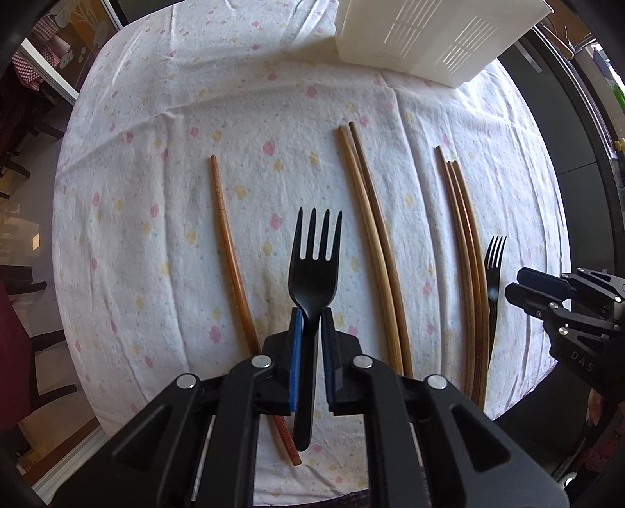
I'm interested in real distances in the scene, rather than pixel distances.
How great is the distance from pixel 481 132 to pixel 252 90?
8.32 inches

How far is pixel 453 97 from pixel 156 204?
0.271 meters

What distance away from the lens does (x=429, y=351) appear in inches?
5.98

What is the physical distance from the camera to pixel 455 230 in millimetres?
157

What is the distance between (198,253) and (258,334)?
0.062 metres

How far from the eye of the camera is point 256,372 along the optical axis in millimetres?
67

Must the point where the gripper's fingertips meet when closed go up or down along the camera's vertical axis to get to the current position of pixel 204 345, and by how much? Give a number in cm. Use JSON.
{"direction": "down", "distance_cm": 2.2}

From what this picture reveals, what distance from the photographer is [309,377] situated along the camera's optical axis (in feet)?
0.347

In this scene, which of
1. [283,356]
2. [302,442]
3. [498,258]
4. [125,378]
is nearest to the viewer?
[283,356]

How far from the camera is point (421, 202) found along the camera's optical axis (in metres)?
0.155

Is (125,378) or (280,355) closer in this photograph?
(280,355)

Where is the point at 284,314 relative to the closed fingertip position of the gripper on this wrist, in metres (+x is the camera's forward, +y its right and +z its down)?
(0.012, -0.016, 0.000)

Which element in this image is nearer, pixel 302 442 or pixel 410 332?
pixel 302 442

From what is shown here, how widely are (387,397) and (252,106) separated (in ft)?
0.596

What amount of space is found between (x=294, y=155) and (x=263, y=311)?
101mm

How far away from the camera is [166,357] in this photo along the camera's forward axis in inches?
5.15

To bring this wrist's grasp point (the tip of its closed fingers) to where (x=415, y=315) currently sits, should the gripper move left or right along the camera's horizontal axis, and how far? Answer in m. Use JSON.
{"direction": "right", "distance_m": 0.072}

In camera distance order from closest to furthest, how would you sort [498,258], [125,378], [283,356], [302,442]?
[283,356], [302,442], [125,378], [498,258]

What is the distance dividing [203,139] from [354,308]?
15.3 cm

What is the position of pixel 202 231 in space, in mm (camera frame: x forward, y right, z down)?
(138, -67, -15)

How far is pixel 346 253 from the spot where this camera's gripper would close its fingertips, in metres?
0.046

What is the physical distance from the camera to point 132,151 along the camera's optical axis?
133mm

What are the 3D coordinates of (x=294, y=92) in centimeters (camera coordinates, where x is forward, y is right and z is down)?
(14.7, -1.1, -12.1)

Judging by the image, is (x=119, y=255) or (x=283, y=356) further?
(x=119, y=255)

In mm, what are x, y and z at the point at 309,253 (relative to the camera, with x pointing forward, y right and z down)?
(127, -1, -2)

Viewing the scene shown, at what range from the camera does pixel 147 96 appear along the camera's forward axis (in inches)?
5.32

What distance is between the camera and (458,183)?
159 mm
